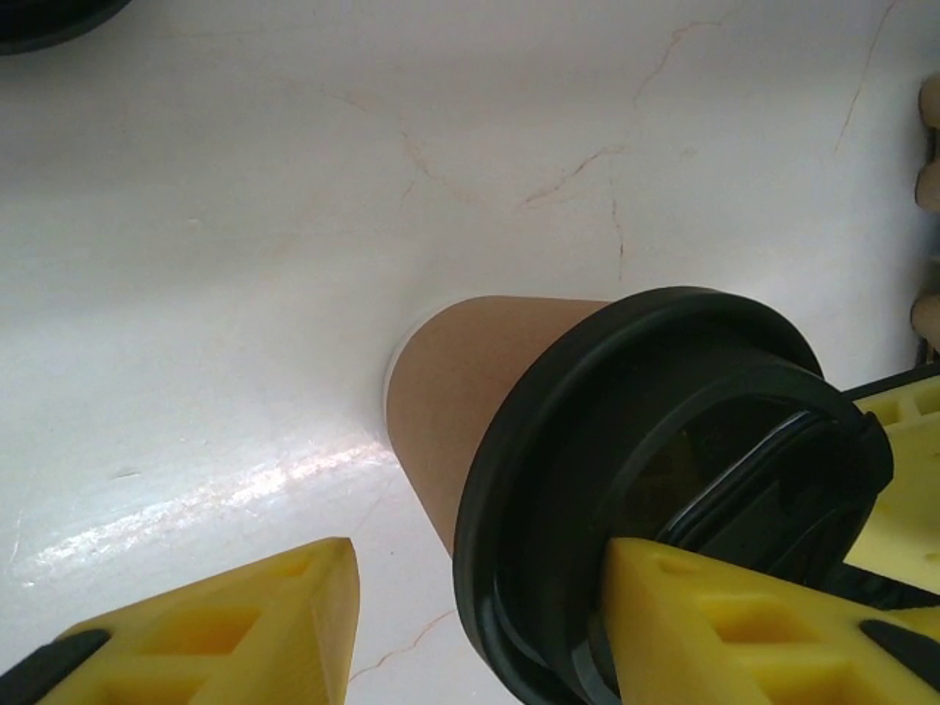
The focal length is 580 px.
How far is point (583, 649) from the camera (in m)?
0.090
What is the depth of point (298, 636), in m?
0.067
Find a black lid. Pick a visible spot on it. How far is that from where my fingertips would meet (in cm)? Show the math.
Where the fingertips would meet: at (480, 566), depth ≈ 9.4 cm
Black lid: at (691, 392), depth ≈ 8.6 cm
Ahead = object depth - fingertip depth = 8.6 - 9.4 = -0.8 cm
Right of the fingertips ≈ 3.1 cm
Down from the fingertips ≈ -2.9 cm
Distance = √(ahead² + right² + down²) = √((-0.8)² + 3.1² + (-2.9)²) = 4.3 cm
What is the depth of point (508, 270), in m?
0.189
